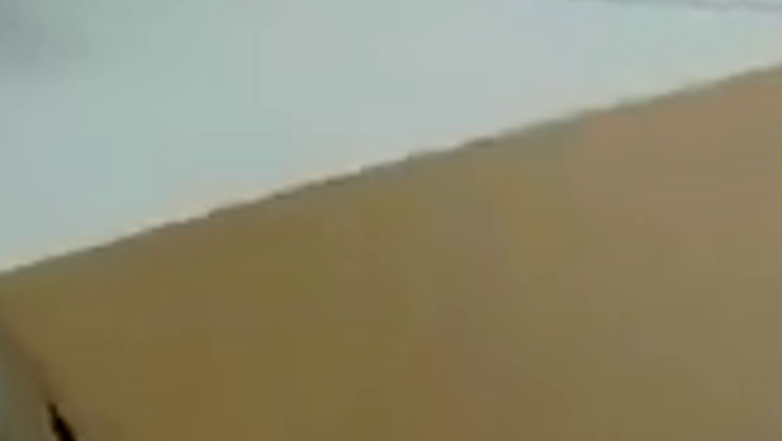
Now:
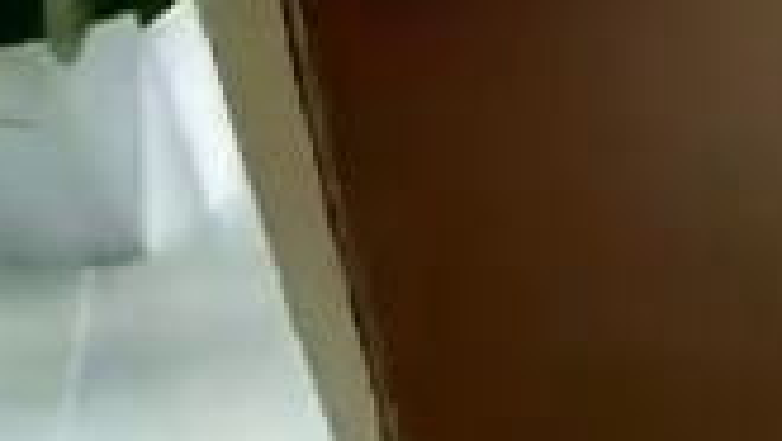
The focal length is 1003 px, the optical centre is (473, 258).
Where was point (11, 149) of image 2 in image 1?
out of view
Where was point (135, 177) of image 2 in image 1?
out of view
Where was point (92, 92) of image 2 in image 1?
out of view
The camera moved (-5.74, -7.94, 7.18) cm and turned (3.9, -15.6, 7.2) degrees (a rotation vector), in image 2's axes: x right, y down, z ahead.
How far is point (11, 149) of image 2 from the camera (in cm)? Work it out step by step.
Match in image 1: out of view, so can't triangulate
Estimated depth ≈ 43.0 cm
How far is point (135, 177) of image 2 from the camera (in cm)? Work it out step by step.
Match in image 1: out of view, so can't triangulate
Estimated depth ≈ 45.2 cm
